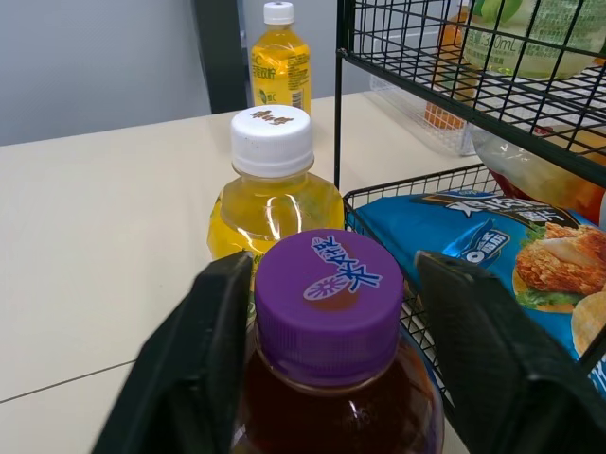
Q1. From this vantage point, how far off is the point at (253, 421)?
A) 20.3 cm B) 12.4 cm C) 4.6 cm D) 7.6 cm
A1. D

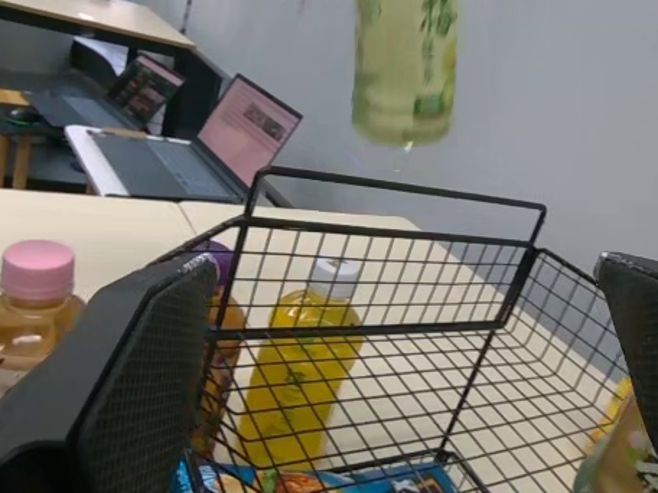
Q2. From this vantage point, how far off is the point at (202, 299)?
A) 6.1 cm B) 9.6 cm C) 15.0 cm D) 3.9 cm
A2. B

